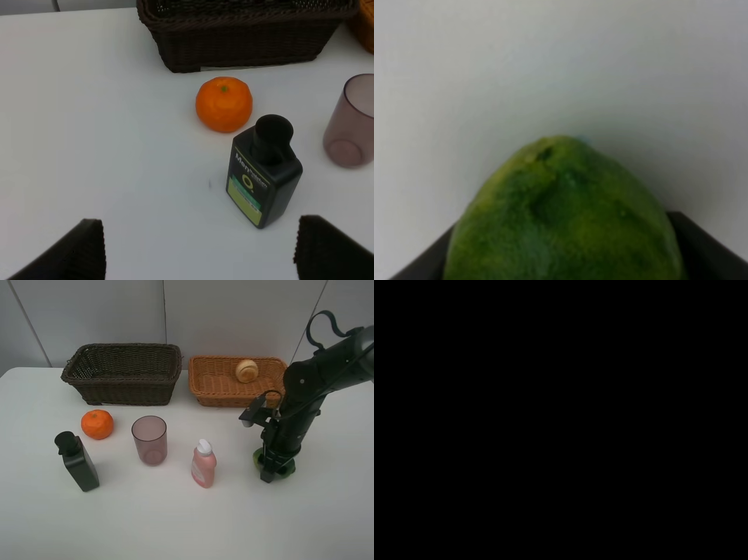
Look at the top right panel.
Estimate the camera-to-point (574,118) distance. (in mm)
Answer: 110 millimeters.
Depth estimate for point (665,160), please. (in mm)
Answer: 115 millimeters.
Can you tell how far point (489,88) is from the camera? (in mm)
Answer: 107 millimeters.
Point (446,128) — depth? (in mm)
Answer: 113 millimeters.
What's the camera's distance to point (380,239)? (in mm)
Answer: 130 millimeters.
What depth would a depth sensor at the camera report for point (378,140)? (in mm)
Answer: 115 millimeters.
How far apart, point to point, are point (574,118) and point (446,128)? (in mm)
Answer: 40 millimeters.
